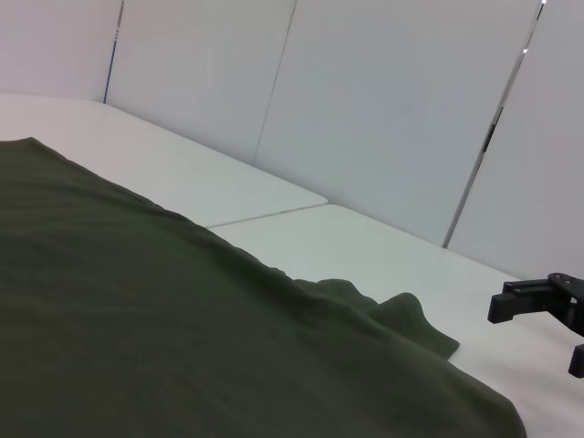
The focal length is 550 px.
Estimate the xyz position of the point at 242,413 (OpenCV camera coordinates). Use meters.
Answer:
(-0.026, 0.115, 0.335)

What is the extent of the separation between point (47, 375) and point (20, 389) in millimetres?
19

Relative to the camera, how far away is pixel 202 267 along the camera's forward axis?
0.513m

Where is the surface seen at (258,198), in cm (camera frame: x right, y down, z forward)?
(-4.0, -3.4, 80.9)

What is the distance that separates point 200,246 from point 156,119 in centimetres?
60.1

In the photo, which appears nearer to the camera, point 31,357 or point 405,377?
point 31,357

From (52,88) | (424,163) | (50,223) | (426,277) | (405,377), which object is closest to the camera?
(405,377)

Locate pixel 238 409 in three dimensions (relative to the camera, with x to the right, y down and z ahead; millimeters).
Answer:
(-28, 113, 338)

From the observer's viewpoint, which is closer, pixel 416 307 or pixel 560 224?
pixel 416 307

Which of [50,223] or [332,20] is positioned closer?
[50,223]

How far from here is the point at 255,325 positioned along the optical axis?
43.9 cm

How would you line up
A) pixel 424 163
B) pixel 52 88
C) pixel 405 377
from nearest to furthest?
pixel 405 377
pixel 424 163
pixel 52 88

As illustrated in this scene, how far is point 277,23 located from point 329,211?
12.91 inches

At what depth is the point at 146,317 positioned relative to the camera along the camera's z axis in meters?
0.406

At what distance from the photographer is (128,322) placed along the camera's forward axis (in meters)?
0.393

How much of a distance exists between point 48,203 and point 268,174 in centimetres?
46.7

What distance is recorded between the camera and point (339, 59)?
878mm

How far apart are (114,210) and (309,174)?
0.422m

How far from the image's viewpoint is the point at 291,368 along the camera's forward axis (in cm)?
39.7

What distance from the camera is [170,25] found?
1.033 m

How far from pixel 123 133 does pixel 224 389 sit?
67.9 cm

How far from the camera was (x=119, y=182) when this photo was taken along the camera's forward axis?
2.272 ft

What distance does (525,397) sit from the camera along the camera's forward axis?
463mm
